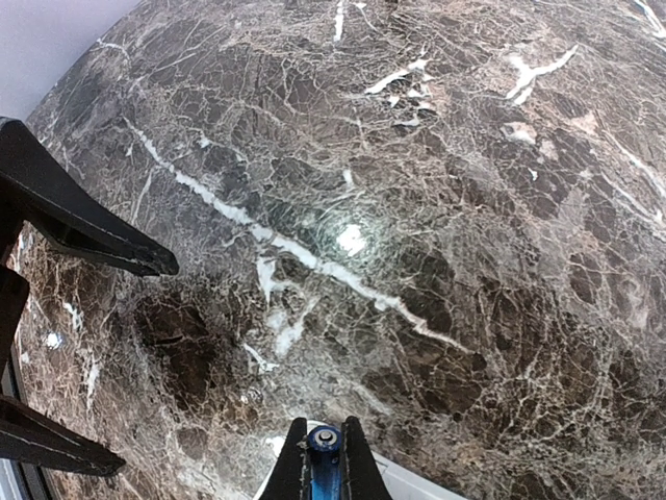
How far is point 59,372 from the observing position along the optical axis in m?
0.17

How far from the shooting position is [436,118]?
15.3 cm

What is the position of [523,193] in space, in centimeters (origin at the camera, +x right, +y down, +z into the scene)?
(8.2, -2.4, 12.9)

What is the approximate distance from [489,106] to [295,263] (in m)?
0.12

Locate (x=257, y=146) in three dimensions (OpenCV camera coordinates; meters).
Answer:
(-0.034, -0.055, 0.180)

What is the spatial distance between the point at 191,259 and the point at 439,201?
4.63 inches

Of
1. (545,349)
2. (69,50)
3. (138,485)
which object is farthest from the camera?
(69,50)

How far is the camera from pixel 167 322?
0.16 m

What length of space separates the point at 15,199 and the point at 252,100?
142 mm

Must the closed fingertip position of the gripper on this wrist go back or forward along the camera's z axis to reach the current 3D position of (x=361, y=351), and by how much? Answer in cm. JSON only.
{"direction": "forward", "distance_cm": 3.5}

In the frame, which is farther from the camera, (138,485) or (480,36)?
(480,36)

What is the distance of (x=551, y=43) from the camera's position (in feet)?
0.49

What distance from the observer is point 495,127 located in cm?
14.2

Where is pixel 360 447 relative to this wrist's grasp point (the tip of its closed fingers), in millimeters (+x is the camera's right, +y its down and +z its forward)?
(8, -6, -19)

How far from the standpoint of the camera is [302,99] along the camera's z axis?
0.18m

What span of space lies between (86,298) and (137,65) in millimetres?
221

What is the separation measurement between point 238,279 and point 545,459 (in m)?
0.14

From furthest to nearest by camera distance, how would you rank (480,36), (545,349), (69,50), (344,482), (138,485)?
(69,50), (480,36), (138,485), (545,349), (344,482)

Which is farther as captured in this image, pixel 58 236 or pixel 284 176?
pixel 284 176

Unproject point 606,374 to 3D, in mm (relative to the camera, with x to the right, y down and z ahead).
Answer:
(103, 45, 96)

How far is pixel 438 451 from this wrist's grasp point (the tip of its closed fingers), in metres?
0.05

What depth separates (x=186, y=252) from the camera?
17.0 centimetres

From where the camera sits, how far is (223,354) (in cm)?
14.5

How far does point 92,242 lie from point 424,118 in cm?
15.3

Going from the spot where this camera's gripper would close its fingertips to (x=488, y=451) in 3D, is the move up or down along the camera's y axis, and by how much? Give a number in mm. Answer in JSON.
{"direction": "down", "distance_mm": 18}

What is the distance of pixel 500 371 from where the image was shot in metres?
0.11

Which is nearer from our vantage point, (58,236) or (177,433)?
(58,236)
